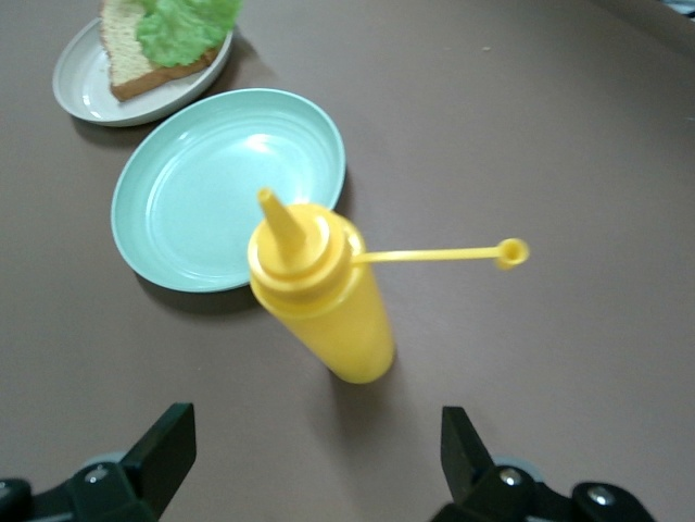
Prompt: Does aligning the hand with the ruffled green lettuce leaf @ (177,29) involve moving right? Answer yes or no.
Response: No

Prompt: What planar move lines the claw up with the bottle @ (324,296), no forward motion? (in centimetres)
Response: 0.1 cm right, 4.8 cm up

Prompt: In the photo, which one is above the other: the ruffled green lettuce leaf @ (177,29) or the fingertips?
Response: The ruffled green lettuce leaf @ (177,29)

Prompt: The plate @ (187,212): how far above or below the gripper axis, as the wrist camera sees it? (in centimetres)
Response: 7.9 cm up

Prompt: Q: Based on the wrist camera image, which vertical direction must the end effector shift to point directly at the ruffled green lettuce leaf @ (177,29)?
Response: Up

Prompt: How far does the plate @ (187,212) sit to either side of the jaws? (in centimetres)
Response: 12.5 cm left

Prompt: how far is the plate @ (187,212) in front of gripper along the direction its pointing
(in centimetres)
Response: Around 20.3 cm

